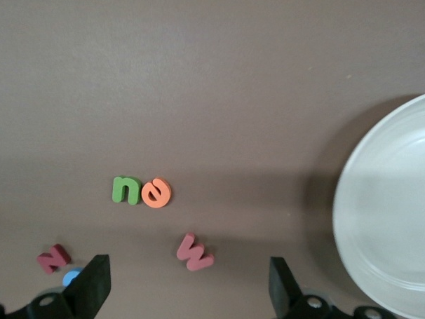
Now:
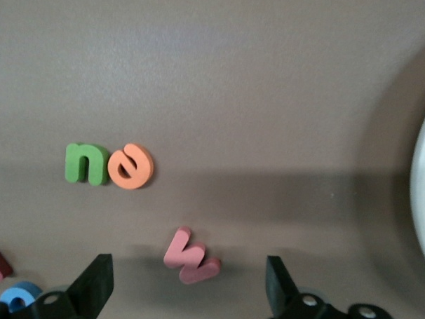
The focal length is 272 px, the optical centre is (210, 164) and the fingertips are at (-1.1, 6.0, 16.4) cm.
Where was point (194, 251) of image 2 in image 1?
[197, 249]
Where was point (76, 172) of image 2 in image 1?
[120, 195]
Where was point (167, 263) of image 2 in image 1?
[179, 257]
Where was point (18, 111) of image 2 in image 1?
[81, 152]
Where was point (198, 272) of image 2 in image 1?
[199, 263]
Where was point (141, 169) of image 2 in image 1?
[163, 195]
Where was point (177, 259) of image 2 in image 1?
[185, 254]
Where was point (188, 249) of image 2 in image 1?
[193, 248]
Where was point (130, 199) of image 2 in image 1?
[155, 214]
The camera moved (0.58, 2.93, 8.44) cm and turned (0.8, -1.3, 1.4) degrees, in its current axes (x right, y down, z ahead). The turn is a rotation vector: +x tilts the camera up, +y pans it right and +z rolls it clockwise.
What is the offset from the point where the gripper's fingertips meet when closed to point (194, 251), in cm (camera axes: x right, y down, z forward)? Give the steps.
In image 1: (197, 249)
Lens distortion: small, but the parallax is too slight for a reliable depth
Estimated depth ≈ 16.4 cm
Right of the camera = (x − centre x) × depth ÷ focal length = (194 − 210) × 16.4 ÷ 272 = -1.0 cm
Down from the camera = (y − centre y) × depth ÷ focal length = (251 − 164) × 16.4 ÷ 272 = 5.2 cm
Offset = (right, down, depth) − fingertips = (-1.0, 5.2, 16.4) − (-1.1, 6.0, 16.4) = (0.1, -0.8, 0.0) cm
Would the fingertips close on that exact spot? yes
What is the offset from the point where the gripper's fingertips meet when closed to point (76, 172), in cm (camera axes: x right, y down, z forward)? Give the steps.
In image 1: (120, 195)
Lens distortion: small
With the camera's turn undone = (120, 195) rotated by (-0.8, 1.3, -1.4) degrees = (127, 201)
Shift in x = 127 − 76 = 51 px
Pixels from centre = 127 − 210 = -83 px
Depth = (focal length × move right − pixels from centre × move ahead) ÷ shift = (272 × 0.58 − (-83) × 8.44) ÷ 51 = (157.76 − (-700.52)) ÷ 51 = 858.28 ÷ 51 = 16.8 cm
Right of the camera = (x − centre x) × depth ÷ focal length = (76 − 210) × 16.8 ÷ 272 = -8.3 cm
Down from the camera = (y − centre y) × depth ÷ focal length = (172 − 164) × 16.8 ÷ 272 = 0.5 cm
Offset = (right, down, depth) − fingertips = (-8.3, 0.5, 16.8) − (-1.1, 6.0, 16.4) = (-7.2, -5.5, 0.4) cm
Would the fingertips close on that exact spot? no
